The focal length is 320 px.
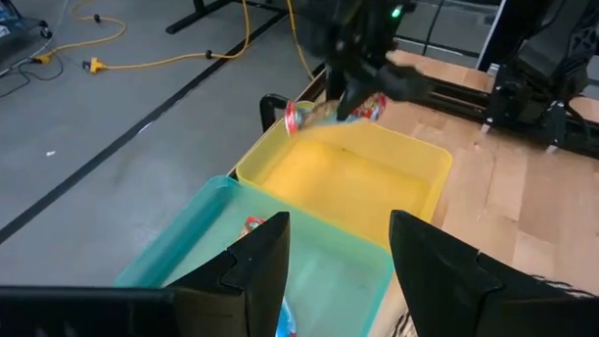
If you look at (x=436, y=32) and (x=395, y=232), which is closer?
(x=395, y=232)

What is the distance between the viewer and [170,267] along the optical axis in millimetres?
392

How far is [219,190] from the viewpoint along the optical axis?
434 mm

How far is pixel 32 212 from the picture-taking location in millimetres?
1498

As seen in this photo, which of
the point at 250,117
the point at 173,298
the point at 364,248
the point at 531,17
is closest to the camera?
the point at 173,298

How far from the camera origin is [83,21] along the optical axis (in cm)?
290.1

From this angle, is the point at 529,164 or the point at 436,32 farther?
the point at 436,32

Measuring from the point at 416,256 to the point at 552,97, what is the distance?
1.864ft

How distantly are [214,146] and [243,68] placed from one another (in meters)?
0.823

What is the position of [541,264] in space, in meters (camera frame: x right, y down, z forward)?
(0.314, 0.125, 0.404)

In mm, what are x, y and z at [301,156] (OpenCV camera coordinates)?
(4, -20, 529)

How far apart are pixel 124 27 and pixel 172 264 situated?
121.84 inches

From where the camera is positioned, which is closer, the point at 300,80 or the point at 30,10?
the point at 300,80

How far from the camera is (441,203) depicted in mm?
472

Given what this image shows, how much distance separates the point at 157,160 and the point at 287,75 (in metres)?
1.066

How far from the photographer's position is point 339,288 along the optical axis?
386 millimetres

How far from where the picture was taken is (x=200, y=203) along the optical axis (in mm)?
412

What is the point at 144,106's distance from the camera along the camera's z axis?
205.1 centimetres

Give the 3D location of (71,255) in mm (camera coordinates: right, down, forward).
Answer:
(-968, 368, 1338)

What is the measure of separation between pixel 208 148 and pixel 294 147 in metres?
1.333

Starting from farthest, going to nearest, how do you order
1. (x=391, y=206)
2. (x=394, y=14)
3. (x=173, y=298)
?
1. (x=391, y=206)
2. (x=394, y=14)
3. (x=173, y=298)

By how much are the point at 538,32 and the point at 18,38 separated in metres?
3.572

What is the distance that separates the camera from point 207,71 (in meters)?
2.317
